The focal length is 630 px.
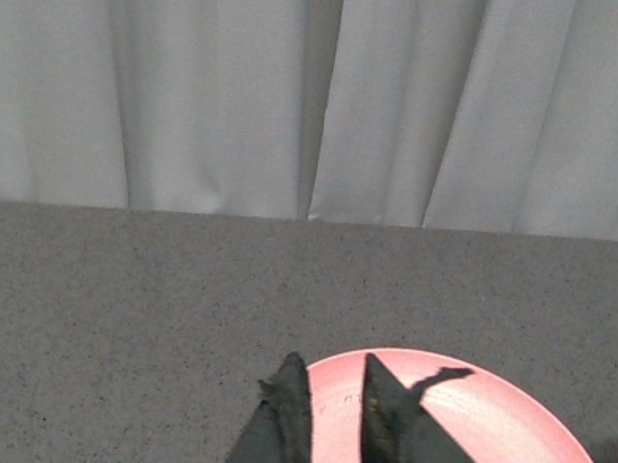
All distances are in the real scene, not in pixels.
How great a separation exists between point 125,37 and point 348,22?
217 mm

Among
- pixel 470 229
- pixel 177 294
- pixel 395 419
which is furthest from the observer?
pixel 470 229

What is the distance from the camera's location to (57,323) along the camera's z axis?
0.52 meters

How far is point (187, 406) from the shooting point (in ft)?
1.50

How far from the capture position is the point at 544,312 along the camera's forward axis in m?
0.61

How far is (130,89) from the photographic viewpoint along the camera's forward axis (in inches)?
25.30

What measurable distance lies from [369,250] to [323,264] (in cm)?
6.0

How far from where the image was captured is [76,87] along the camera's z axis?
62.9 cm

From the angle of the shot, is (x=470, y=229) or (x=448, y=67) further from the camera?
(x=470, y=229)

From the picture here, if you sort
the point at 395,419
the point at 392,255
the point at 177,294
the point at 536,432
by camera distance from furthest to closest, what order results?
the point at 392,255, the point at 177,294, the point at 536,432, the point at 395,419

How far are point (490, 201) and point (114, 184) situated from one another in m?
0.41

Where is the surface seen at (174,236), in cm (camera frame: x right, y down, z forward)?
(-14.2, 0.5, 65.7)

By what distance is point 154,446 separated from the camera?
42.4cm

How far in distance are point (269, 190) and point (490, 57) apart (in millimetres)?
260

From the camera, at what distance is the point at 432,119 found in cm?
66.3

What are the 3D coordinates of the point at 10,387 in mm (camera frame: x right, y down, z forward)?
(-226, 118, 456)

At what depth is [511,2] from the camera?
0.59 metres

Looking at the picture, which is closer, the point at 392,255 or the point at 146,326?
the point at 146,326

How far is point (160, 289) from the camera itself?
0.58 meters

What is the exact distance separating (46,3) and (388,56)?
32.7 centimetres

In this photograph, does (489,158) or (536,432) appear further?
(489,158)

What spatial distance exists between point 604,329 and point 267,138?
0.37m

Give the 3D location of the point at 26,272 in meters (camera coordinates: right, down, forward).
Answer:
(-0.268, 0.039, 0.579)
